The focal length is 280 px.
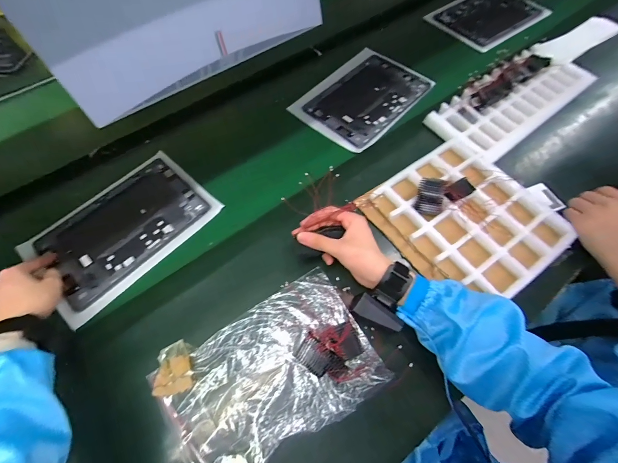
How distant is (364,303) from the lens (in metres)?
0.372

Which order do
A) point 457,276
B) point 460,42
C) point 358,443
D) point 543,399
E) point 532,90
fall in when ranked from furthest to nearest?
point 460,42, point 532,90, point 457,276, point 358,443, point 543,399

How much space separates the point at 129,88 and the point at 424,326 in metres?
0.627

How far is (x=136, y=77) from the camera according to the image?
1.705 ft

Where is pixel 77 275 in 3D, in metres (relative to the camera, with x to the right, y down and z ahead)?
(-0.372, 0.070, 0.452)

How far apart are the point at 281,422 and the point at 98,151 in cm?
62.8

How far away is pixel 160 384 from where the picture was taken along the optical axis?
370 mm

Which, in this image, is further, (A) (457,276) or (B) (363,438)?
(A) (457,276)

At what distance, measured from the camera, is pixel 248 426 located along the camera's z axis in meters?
0.356

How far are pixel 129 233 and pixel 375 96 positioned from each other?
1.878 feet

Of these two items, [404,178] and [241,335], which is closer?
[241,335]

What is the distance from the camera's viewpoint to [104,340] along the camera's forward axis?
42.0cm

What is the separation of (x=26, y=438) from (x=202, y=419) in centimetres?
16.8

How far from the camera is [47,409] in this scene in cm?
28.6

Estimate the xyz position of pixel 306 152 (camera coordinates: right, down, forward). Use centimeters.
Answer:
(-0.4, -16.5, 59.2)

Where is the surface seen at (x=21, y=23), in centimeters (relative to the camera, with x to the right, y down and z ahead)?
(-39.0, -28.2, 38.3)

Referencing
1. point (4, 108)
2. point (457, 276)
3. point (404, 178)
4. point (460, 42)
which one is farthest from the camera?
point (4, 108)

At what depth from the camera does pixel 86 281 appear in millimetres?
449

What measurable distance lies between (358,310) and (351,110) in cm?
44.4

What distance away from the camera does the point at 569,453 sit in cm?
25.2

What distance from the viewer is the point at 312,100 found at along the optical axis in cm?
62.4

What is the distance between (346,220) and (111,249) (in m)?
0.397

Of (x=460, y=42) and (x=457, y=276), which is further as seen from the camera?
(x=460, y=42)
